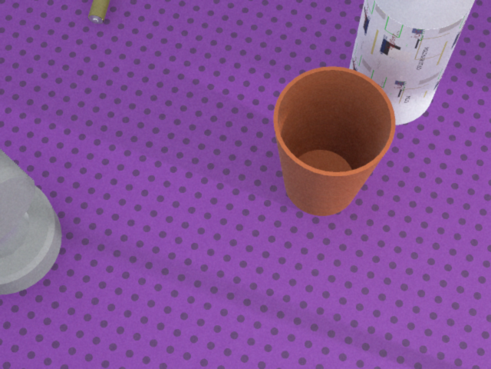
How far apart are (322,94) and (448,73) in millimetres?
161

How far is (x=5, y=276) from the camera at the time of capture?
2.147 feet

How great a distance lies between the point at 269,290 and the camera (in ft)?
2.253

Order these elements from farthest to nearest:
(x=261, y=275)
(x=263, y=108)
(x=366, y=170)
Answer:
(x=263, y=108)
(x=261, y=275)
(x=366, y=170)

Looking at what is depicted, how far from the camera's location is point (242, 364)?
2.180 ft

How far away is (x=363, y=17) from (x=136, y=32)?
224mm

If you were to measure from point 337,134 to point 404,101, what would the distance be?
6.1 cm

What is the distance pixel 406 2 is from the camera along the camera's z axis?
22.94 inches

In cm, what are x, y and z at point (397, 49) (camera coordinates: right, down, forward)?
(11.1, -9.9, 63.5)

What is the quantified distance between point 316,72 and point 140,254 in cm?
20.5

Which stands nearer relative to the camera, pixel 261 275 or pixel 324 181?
pixel 324 181

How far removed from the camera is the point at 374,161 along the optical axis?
0.604 m

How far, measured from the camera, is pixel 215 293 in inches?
27.00

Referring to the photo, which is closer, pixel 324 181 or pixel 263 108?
pixel 324 181

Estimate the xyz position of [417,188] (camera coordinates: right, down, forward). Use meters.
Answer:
(0.143, 0.004, 0.721)

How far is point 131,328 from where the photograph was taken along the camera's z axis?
0.675 metres

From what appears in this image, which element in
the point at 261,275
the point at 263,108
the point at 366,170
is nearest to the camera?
the point at 366,170

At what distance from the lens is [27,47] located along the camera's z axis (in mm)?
771

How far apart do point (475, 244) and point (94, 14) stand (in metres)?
0.382

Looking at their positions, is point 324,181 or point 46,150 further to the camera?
point 46,150

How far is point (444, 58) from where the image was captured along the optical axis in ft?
2.160

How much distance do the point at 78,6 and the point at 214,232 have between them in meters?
0.251

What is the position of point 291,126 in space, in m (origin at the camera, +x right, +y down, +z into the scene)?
(0.035, -0.045, 0.672)
